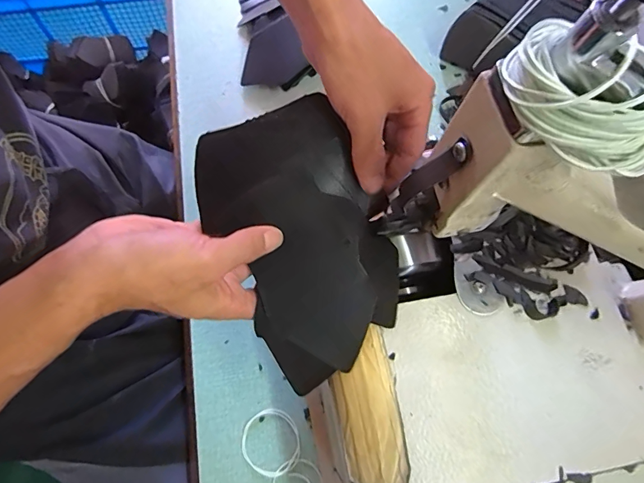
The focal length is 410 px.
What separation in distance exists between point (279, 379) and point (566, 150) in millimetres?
343

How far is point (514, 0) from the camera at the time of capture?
1.651 feet

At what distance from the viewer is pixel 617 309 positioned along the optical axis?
1.044 ft

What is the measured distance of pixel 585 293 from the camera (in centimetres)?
31.9

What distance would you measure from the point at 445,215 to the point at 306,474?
11.73 inches

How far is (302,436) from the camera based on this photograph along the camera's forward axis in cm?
40.6

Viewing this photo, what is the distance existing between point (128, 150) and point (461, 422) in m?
0.439

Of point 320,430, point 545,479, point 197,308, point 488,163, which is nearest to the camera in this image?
point 488,163

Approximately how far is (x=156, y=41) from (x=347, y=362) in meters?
1.116

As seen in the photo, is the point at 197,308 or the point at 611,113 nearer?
the point at 611,113

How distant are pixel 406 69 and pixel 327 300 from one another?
0.162 metres

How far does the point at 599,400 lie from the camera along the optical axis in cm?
29.6

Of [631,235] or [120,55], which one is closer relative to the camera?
[631,235]

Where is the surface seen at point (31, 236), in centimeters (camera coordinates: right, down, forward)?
(-21.1, -0.3, 28.7)

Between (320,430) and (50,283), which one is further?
(320,430)

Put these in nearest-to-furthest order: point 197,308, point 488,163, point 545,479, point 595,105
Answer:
point 595,105 < point 488,163 < point 197,308 < point 545,479

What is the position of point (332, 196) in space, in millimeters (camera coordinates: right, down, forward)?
(7, -33, 304)

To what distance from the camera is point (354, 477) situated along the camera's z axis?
0.283m

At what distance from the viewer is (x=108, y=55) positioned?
0.982 meters

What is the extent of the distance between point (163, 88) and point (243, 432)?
3.184 ft

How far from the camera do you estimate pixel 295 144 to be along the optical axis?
0.973ft

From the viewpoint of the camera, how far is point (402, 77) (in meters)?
0.266

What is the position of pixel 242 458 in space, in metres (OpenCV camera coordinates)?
(-0.078, 0.212, 0.398)
